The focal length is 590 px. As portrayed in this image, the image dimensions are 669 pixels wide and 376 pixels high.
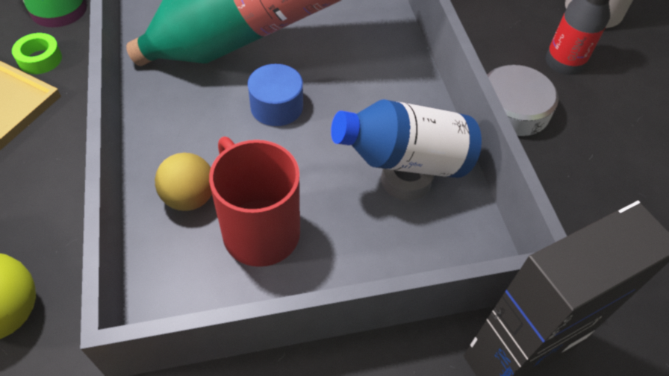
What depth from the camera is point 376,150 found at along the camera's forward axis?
532 mm

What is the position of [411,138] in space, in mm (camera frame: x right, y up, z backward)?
(69, 45, -532)

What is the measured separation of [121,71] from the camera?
0.697 metres

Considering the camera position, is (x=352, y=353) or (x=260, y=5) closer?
(x=352, y=353)

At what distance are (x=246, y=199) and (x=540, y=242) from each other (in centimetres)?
28.1

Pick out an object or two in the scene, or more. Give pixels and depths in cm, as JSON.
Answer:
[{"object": "ball", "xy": [184, 181], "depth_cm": 55.0}, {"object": "bottle", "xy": [411, 138], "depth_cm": 53.1}, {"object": "cylinder", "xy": [275, 95], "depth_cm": 63.2}]

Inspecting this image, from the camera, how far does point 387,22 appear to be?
2.512 feet

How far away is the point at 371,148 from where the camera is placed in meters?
0.533

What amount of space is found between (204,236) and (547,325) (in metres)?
0.331

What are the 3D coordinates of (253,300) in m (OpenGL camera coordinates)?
(-0.074, -0.102, -0.540)

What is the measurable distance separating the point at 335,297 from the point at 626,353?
0.898ft

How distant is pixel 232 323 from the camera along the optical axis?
1.496ft

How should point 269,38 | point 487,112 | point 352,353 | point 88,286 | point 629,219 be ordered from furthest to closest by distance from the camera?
point 269,38 → point 487,112 → point 352,353 → point 88,286 → point 629,219

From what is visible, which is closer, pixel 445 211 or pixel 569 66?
pixel 445 211

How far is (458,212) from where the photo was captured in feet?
1.980

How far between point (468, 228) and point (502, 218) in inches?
1.53

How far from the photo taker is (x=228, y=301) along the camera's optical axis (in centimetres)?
53.8

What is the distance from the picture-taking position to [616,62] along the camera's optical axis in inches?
29.34
